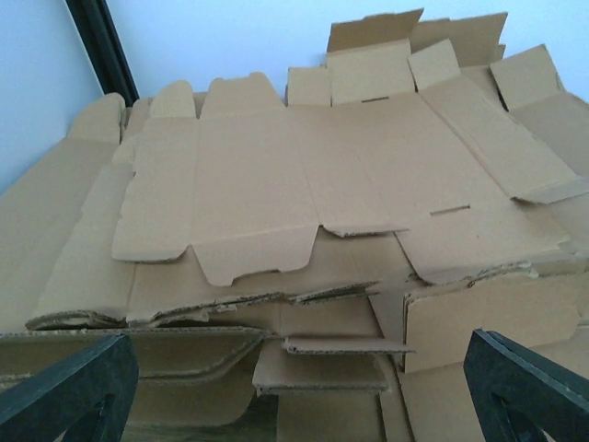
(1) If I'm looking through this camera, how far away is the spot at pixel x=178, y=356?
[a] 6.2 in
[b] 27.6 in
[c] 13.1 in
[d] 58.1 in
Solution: [a] 6.2 in
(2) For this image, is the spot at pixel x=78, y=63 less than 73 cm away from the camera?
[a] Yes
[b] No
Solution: [a] Yes
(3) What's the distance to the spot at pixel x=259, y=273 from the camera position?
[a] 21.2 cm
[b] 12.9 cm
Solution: [a] 21.2 cm
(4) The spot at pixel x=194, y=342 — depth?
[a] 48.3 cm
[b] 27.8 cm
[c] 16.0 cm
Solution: [c] 16.0 cm
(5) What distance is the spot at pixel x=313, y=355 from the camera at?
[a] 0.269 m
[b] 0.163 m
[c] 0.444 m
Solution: [b] 0.163 m
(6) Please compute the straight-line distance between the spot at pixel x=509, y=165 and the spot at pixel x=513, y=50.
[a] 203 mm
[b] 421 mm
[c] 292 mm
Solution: [a] 203 mm
